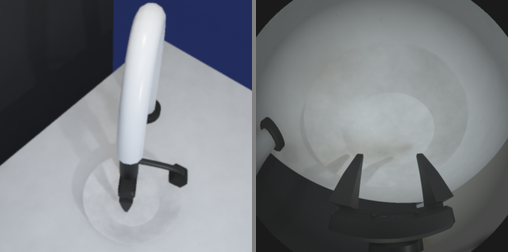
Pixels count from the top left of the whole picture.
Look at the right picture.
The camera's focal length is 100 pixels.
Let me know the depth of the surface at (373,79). It's 8.4 centimeters away.
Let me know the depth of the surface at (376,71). It's 7.7 centimeters away.
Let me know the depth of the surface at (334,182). It's 21.9 centimeters away.
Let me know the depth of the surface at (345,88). It's 8.5 centimeters away.
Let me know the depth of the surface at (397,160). It's 15.6 centimeters away.
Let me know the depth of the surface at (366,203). It's 44.2 centimeters away.
